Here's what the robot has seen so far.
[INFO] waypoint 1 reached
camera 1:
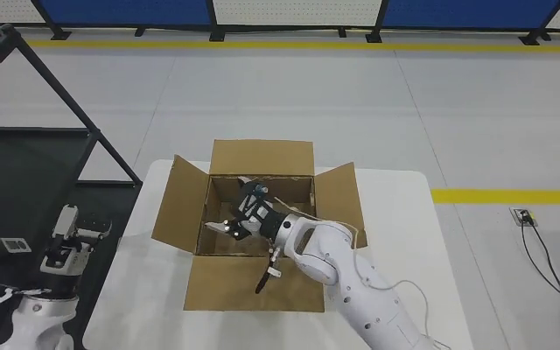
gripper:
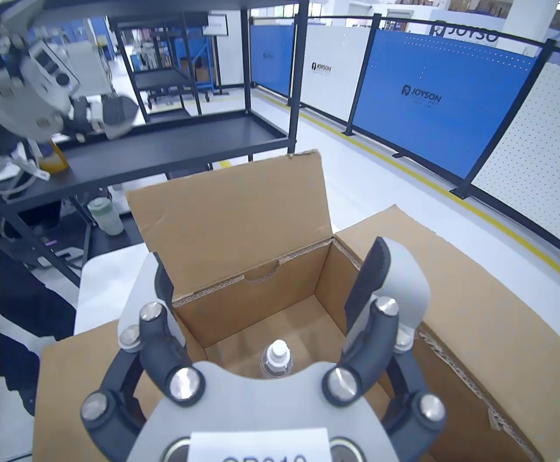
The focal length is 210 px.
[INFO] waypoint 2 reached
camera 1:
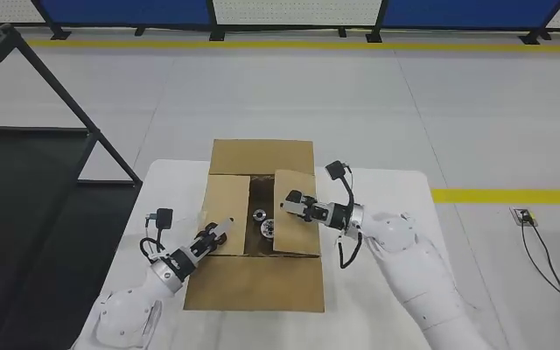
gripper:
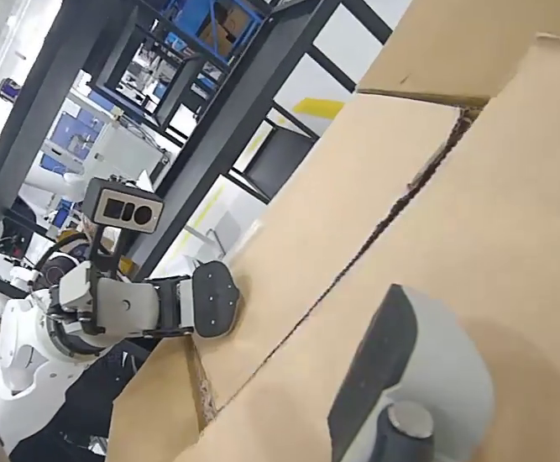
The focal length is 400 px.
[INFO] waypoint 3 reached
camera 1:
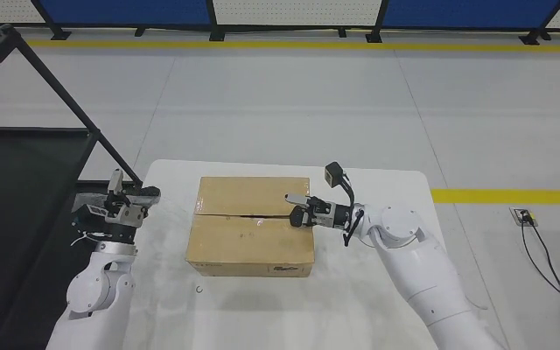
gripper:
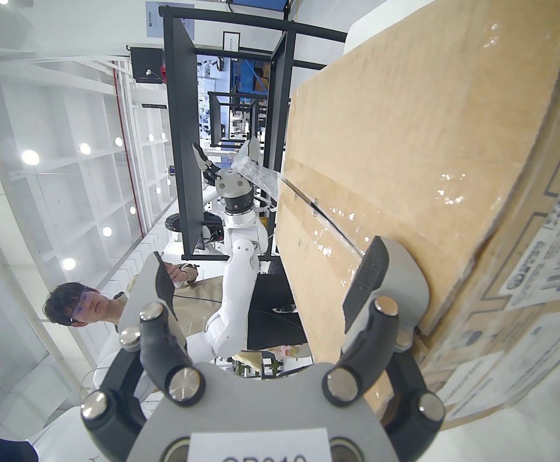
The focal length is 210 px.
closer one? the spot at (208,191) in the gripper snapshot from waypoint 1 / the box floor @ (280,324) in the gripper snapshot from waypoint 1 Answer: the spot at (208,191) in the gripper snapshot from waypoint 1
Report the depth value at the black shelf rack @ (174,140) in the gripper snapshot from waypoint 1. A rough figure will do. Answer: 2 feet
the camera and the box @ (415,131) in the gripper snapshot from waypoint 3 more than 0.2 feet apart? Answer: yes
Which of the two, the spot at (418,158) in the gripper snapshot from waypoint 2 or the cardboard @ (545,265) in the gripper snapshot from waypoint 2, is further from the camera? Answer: the spot at (418,158) in the gripper snapshot from waypoint 2
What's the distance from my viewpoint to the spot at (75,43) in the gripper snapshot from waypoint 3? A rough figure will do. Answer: 7 feet
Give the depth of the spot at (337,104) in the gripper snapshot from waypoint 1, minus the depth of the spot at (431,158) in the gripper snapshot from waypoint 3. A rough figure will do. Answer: 8 feet
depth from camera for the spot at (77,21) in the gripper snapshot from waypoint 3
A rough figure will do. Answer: 7 feet
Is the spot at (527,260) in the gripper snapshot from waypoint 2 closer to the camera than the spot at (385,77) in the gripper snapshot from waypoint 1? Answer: yes
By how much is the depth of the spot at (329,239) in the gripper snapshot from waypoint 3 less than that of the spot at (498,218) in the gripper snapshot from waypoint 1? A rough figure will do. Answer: 4 feet
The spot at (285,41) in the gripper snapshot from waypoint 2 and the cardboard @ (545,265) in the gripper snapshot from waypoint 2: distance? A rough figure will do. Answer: 2 feet
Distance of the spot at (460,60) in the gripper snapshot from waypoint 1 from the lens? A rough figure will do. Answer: 5 feet
